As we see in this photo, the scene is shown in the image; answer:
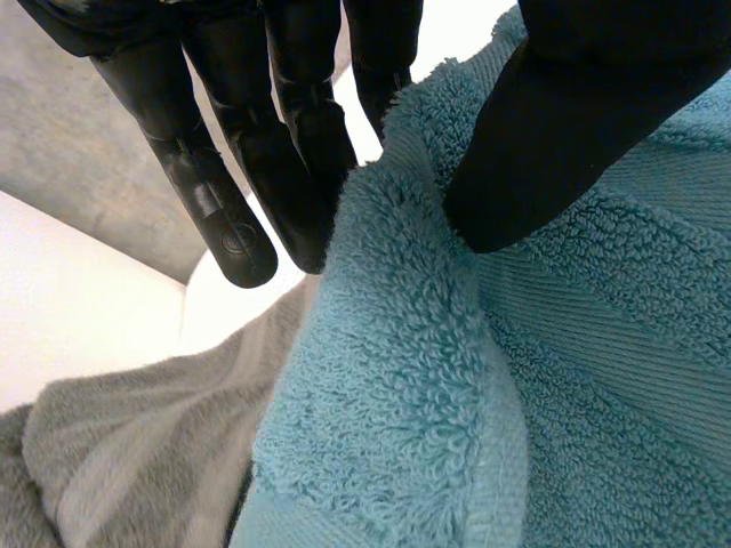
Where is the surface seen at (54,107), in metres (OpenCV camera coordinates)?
(-0.362, -0.197, 0.514)

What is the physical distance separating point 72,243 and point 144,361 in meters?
0.194

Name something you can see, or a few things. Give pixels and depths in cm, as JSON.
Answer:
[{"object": "grey towel", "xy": [127, 458], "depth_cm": 23.3}]

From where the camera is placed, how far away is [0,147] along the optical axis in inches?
20.43

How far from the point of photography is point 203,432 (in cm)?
24.0

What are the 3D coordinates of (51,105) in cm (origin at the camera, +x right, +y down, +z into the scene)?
(-36.4, -19.9, 51.3)

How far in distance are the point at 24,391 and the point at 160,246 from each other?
11.91 inches

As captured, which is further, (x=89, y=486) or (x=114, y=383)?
(x=114, y=383)

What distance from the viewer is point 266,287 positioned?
0.400m

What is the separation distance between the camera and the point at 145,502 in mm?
212

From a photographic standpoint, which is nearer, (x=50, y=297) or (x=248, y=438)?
(x=248, y=438)

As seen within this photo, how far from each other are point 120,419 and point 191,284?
37.6 centimetres

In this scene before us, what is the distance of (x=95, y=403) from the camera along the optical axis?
29.4 cm

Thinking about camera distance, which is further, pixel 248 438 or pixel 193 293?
pixel 193 293

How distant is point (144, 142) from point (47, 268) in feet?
0.630

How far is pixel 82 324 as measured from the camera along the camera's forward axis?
0.454 metres

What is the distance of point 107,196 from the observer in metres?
0.578

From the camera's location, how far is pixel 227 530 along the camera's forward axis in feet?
0.624
